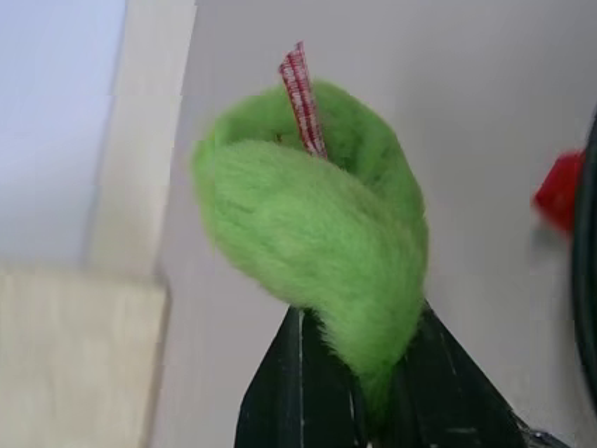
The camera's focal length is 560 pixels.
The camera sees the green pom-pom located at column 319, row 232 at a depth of 7 cm.
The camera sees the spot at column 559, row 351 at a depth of 14 cm.
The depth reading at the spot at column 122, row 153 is 57 cm.
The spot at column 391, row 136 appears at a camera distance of 11 cm.
